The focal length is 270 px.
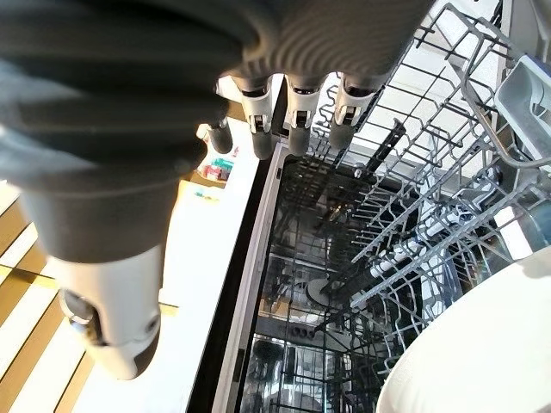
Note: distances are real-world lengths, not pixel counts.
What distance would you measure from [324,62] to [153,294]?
78 mm

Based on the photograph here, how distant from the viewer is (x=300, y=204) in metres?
0.588

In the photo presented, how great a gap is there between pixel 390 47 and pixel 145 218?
0.076 m

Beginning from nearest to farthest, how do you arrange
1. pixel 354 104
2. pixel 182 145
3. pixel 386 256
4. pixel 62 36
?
1. pixel 62 36
2. pixel 182 145
3. pixel 354 104
4. pixel 386 256

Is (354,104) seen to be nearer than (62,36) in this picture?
No

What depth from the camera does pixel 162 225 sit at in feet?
0.215

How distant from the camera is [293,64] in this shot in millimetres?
73

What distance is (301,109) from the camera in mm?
157

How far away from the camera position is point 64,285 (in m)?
0.065

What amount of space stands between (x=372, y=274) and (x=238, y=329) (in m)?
0.256

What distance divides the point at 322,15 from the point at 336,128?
0.110 metres

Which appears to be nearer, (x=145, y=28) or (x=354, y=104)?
(x=145, y=28)

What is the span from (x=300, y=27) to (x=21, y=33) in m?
0.052

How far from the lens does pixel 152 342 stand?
0.274 ft

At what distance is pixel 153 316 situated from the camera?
7.8 centimetres

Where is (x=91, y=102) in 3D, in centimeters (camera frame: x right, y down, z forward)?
(-2.8, -1.9, 4.5)

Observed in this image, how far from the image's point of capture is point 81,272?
6.1 centimetres

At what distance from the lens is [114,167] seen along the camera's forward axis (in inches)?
2.00

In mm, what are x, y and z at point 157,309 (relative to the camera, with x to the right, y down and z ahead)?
(-31, 26, 80)

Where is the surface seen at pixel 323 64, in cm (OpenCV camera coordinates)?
(1.7, -4.2, 7.5)

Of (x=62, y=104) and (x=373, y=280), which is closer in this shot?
(x=62, y=104)

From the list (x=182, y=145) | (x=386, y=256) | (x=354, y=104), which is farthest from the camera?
(x=386, y=256)

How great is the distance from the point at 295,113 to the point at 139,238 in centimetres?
12.9
